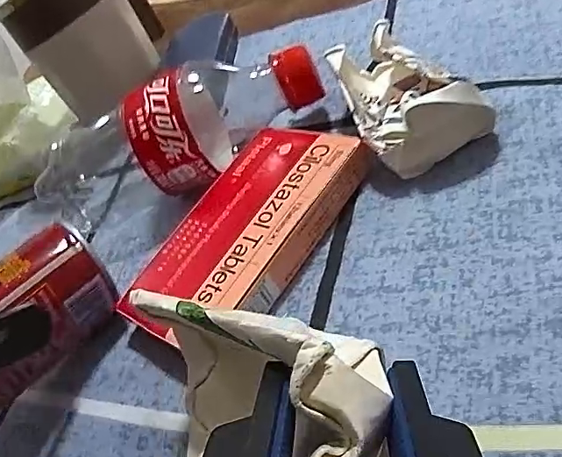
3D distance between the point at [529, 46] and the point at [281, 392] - 22 centimeters
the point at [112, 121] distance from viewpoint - 26 centimeters
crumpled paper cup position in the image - [293, 376]
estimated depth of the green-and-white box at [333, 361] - no green-and-white box in this image
